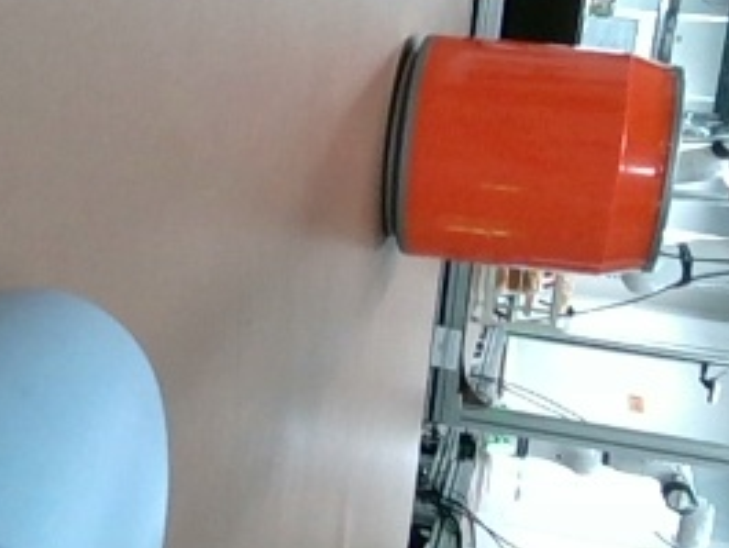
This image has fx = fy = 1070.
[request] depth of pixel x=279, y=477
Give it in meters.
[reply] 0.579 meters
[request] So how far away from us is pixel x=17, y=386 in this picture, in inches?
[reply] 5.9 inches
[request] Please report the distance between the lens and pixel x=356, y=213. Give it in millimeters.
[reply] 705 millimeters
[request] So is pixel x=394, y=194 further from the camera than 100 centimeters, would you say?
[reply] nope
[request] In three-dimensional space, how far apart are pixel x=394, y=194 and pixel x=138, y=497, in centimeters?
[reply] 65.5 centimeters
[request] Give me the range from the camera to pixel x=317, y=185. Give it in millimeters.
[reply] 577 millimeters
